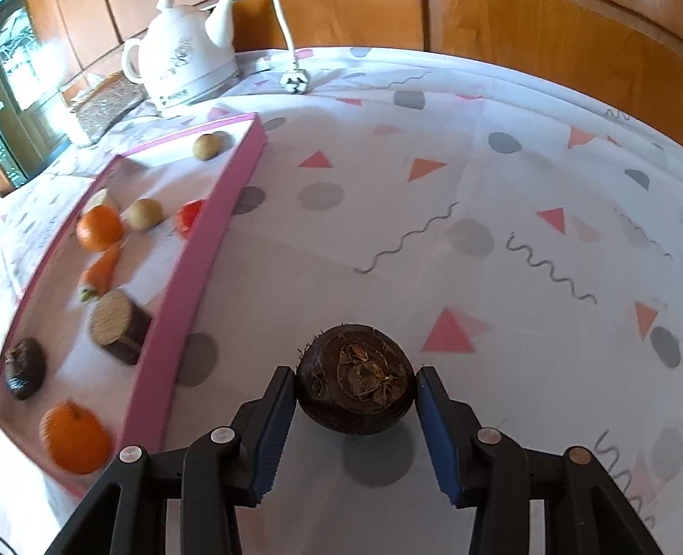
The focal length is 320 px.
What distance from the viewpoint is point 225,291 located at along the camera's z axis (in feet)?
0.576

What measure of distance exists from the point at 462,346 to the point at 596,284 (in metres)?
0.103

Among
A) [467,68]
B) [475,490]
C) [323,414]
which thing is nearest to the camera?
[475,490]

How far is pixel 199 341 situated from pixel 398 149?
0.658 ft

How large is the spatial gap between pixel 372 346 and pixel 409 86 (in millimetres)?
316

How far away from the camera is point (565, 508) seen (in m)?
0.043

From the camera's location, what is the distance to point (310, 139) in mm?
263

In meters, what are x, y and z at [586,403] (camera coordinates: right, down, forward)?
(0.119, 0.061, 0.114)

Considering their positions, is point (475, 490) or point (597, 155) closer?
point (475, 490)

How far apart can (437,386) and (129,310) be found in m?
0.149

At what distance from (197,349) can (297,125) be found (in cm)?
22.3

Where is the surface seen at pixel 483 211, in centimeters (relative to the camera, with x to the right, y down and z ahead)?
(9.4, -4.5, 19.4)

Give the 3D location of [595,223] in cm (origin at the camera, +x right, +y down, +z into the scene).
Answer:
(18.5, -4.2, 17.8)

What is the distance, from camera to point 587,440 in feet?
0.337

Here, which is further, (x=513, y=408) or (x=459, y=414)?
(x=513, y=408)

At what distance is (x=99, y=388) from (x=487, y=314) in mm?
226

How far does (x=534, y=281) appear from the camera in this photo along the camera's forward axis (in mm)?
159

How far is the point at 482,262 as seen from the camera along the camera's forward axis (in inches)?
6.72

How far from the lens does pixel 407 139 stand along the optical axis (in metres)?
0.248

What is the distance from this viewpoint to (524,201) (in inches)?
7.73

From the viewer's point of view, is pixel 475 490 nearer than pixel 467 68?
Yes

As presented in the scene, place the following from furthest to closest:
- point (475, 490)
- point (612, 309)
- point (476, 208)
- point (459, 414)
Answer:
point (476, 208)
point (612, 309)
point (459, 414)
point (475, 490)

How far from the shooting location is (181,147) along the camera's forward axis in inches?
10.74
